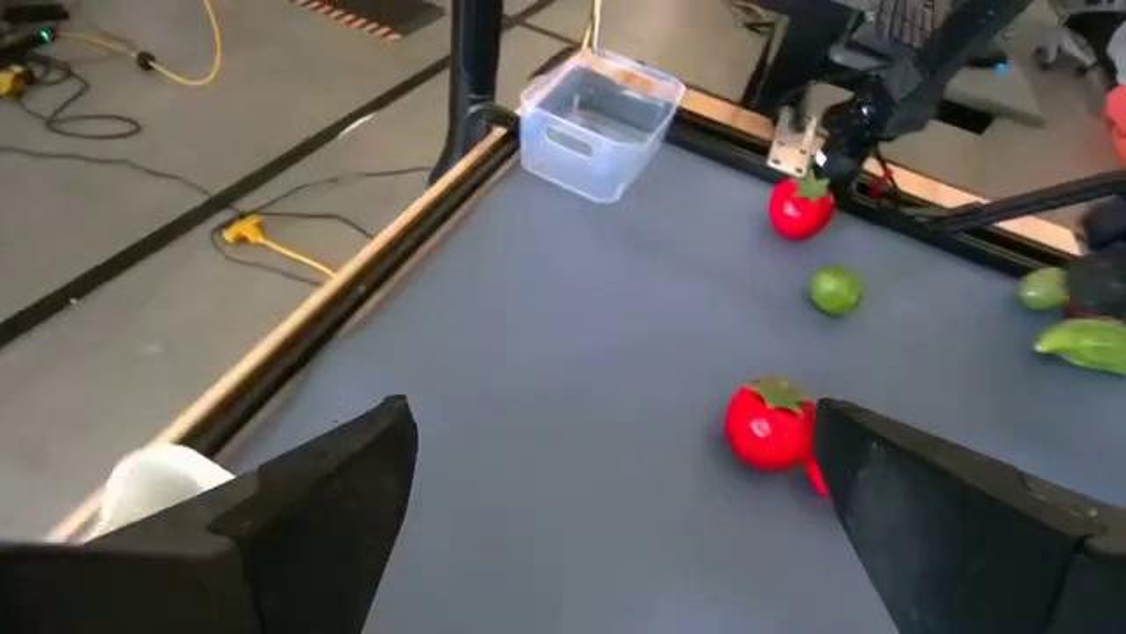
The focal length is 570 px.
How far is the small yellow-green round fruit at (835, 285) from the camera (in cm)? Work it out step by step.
True size ≈ 4.9 cm
Edge pixels: (835, 266), (835, 316)
Size in pixels = 316 - 266 = 50 px
Depth = focal length · true size / size in pixels = 570 · 4.9 / 50 = 55.9 cm
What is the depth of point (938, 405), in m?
0.521
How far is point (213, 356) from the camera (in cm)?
138.2
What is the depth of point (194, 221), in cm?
166.7
